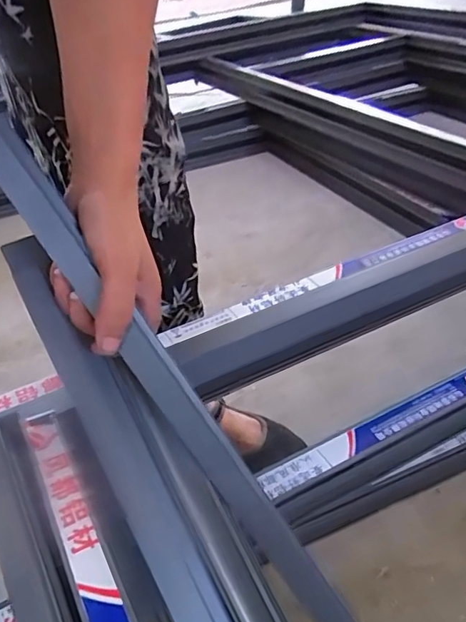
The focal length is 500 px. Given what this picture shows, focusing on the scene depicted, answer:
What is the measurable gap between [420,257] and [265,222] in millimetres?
400

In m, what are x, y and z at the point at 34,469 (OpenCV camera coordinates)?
(-0.148, 0.119, 0.355)

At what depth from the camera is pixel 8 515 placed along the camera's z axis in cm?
32.0

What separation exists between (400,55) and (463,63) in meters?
0.220

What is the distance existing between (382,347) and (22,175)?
677 millimetres

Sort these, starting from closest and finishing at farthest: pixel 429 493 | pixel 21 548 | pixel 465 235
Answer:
pixel 21 548
pixel 429 493
pixel 465 235

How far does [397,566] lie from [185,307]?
0.365m

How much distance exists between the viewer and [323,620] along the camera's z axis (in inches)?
16.23

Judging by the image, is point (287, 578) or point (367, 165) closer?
point (287, 578)

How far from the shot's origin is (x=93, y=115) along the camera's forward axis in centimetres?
34.5

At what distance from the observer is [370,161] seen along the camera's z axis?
4.123 feet

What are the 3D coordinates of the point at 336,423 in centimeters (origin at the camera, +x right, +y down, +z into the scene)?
(14.2, 16.0, 70.1)

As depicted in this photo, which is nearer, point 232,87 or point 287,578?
point 287,578

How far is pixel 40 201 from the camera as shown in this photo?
338 millimetres

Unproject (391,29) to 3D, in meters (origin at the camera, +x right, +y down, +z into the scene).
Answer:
(0.560, -0.998, 1.966)

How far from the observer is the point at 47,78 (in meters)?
0.409

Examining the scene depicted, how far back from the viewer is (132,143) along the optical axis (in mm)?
353

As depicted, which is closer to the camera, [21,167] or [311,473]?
[21,167]

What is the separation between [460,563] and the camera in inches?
21.25

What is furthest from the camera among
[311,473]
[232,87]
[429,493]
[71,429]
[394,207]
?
[232,87]

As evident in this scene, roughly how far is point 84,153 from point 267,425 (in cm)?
44.3

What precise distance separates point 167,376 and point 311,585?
0.220m

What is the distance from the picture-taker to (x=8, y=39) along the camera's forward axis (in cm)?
40.5
